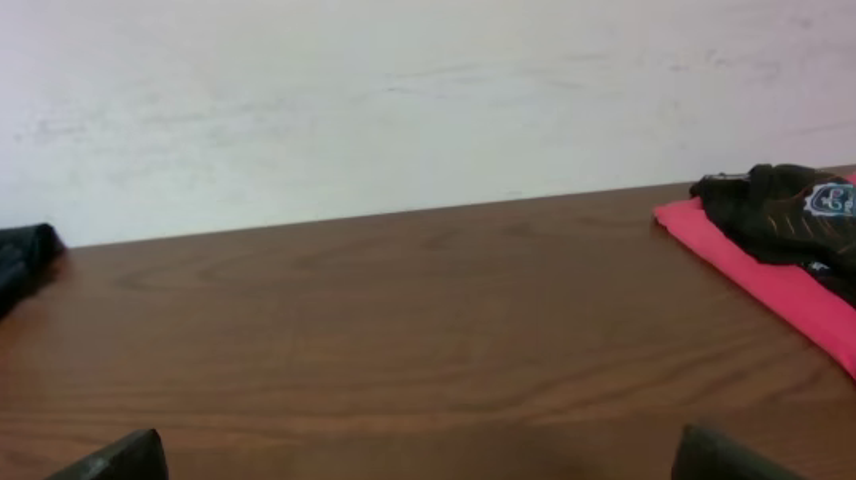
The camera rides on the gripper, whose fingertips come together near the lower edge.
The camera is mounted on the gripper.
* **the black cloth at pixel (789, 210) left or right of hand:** right
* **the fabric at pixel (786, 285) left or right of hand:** right
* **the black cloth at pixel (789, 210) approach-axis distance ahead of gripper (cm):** 32.3
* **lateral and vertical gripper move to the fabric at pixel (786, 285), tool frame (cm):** 27.2 to the right, then 8.8 down
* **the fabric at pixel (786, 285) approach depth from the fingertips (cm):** 27.2
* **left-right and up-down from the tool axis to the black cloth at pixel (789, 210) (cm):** 29.5 to the right, then 4.7 down
